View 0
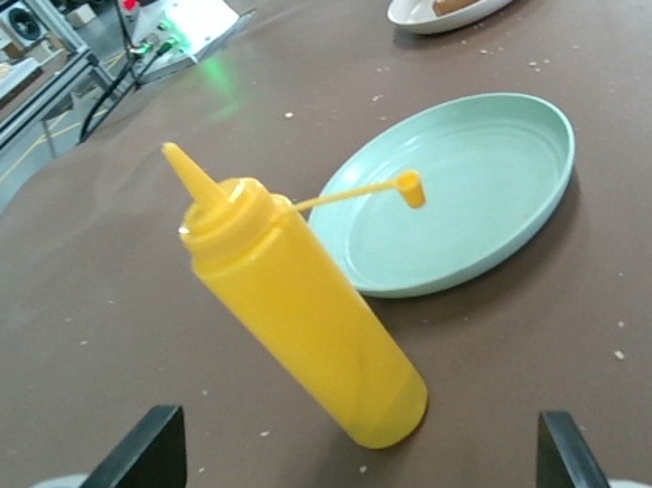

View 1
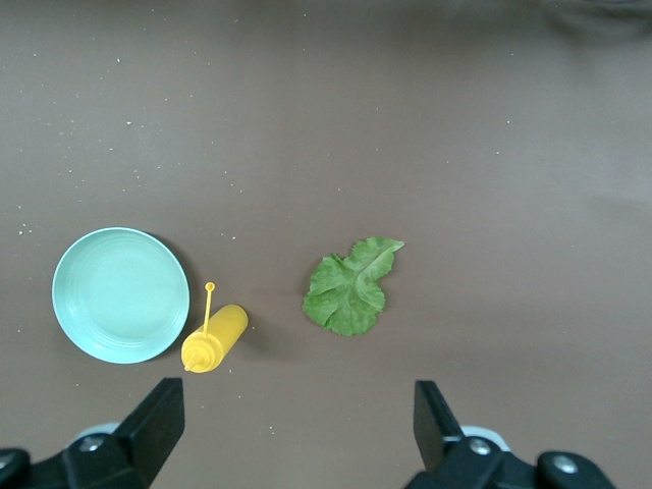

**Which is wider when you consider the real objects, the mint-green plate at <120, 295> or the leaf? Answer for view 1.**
mint-green plate

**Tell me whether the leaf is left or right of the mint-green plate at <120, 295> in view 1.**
right

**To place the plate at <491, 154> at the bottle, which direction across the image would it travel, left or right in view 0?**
left

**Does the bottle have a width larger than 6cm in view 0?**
Nope.

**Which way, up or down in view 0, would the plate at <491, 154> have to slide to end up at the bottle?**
down

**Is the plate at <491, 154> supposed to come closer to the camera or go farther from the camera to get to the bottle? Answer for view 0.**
closer

